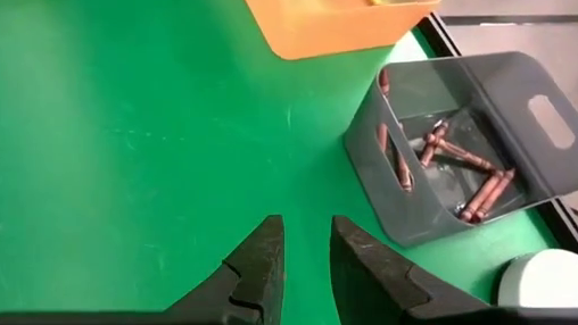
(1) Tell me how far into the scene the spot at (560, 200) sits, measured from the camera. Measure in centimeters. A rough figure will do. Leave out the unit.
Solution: 37
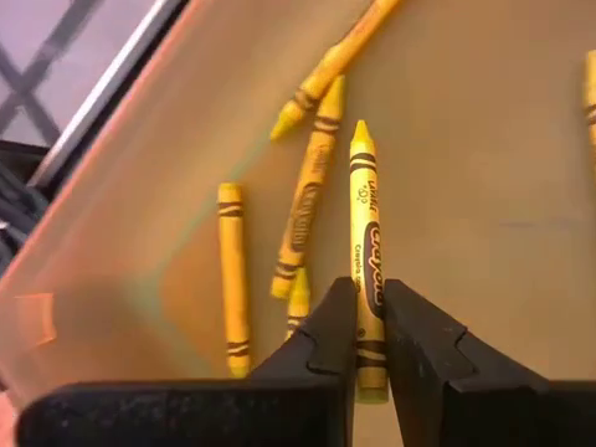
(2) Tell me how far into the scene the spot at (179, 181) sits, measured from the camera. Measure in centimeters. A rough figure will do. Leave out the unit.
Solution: 16
